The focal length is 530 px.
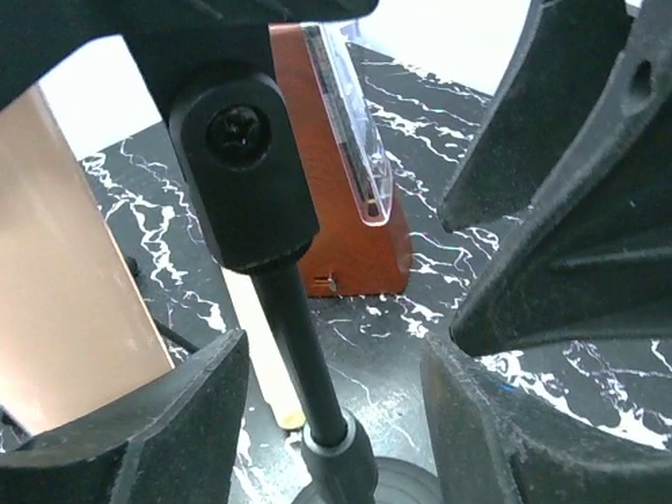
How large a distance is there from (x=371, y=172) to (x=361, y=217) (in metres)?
0.03

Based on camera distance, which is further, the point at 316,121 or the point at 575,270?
the point at 316,121

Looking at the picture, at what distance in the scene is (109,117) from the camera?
0.64 meters

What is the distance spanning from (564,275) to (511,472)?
69 mm

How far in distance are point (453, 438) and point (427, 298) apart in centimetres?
29.7

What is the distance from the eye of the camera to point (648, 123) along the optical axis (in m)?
0.10

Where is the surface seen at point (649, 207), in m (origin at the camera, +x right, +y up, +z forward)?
(0.069, 0.010, 0.115)

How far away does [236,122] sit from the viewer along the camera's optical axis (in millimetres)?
92

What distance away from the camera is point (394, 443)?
0.32 meters

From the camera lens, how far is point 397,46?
724 millimetres

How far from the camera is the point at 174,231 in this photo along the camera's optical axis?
0.51 m

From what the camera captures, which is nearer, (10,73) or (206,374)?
(10,73)

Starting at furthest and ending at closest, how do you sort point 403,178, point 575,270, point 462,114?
point 462,114, point 403,178, point 575,270

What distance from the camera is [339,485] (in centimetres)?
17.4

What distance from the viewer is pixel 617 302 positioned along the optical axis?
129 millimetres

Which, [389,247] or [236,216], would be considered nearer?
[236,216]

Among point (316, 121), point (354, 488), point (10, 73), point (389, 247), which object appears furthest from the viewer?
point (389, 247)

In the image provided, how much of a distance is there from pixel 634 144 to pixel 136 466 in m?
0.10

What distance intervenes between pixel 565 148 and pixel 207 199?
0.458 ft

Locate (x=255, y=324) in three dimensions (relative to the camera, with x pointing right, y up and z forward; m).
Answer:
(-0.056, -0.051, 0.370)

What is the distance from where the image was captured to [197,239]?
0.49 meters

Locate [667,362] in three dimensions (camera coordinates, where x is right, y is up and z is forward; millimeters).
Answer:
(210, -70, 329)

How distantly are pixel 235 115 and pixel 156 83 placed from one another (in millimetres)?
13
